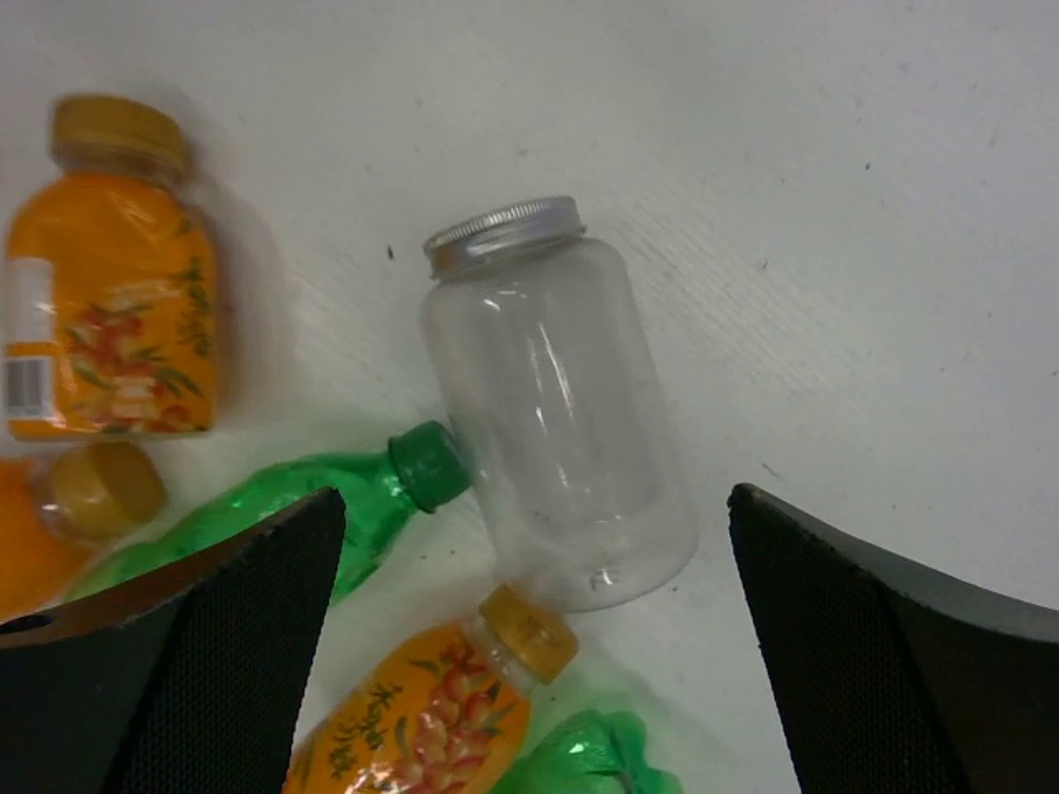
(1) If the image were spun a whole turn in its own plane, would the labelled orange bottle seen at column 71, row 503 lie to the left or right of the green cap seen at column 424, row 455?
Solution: left
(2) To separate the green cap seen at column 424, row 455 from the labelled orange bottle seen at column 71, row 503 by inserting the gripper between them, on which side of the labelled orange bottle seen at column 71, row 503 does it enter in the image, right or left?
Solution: right
